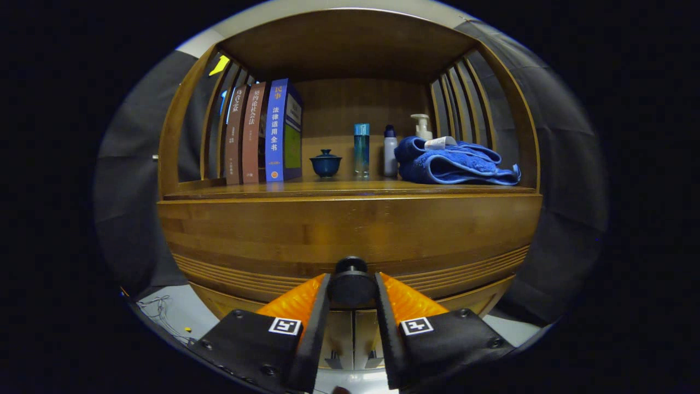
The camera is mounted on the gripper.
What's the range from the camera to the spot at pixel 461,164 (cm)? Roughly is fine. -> roughly 19 cm
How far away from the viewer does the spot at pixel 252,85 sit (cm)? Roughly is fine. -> roughly 25 cm
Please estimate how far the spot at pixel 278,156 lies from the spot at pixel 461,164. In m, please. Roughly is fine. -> roughly 0.31 m
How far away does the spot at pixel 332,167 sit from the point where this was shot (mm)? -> roughly 376 mm
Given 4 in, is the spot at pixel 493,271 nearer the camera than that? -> no
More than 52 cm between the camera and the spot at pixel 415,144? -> no
